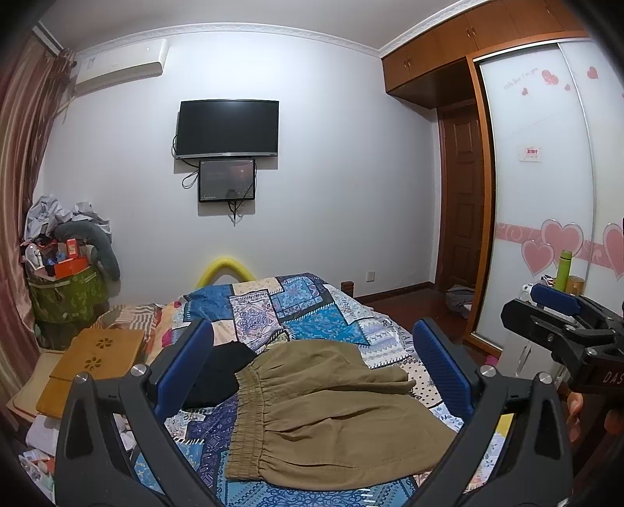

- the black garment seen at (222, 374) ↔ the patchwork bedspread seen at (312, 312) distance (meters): 0.43
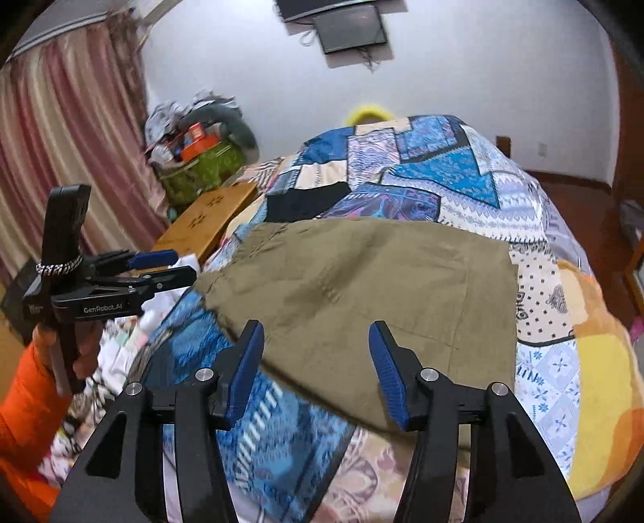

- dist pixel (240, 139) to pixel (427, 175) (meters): 1.60
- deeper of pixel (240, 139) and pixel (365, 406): pixel (240, 139)
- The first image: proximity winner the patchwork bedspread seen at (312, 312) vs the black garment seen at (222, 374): black garment
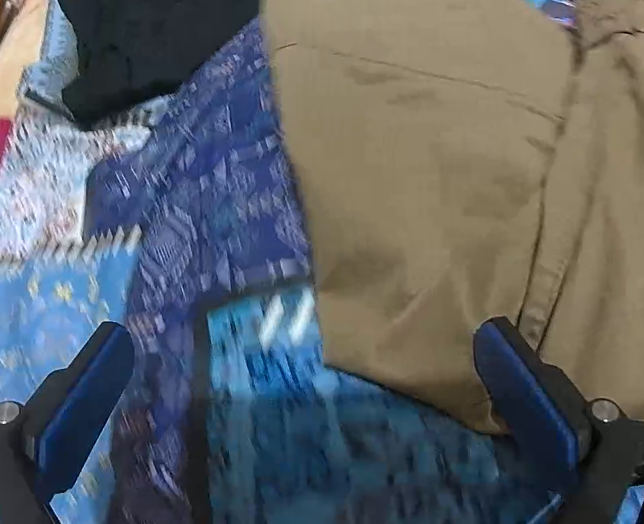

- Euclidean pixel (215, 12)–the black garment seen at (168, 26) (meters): 0.05
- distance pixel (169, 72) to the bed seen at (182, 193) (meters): 0.16
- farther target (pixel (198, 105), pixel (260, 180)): pixel (198, 105)
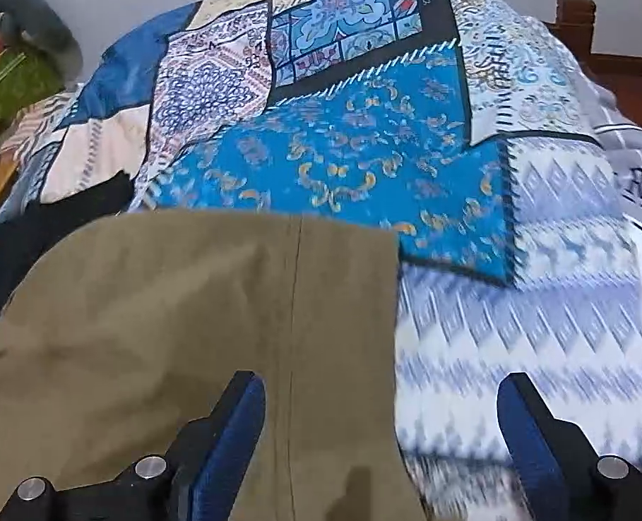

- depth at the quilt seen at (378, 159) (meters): 0.30
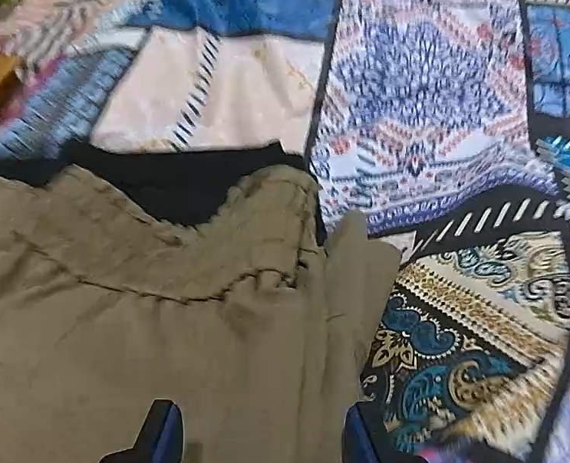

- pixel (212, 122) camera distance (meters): 0.36
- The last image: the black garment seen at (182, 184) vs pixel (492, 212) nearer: pixel (492, 212)
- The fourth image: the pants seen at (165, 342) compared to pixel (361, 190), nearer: pants seen at (165, 342)
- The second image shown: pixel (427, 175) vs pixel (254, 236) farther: pixel (427, 175)
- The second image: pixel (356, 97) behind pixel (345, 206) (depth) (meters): 0.86
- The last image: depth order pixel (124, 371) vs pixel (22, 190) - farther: pixel (22, 190)
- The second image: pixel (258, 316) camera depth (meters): 0.23
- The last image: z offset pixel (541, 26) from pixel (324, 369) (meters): 0.21
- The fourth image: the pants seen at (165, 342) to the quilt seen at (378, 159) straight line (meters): 0.19
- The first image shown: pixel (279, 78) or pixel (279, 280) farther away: pixel (279, 78)
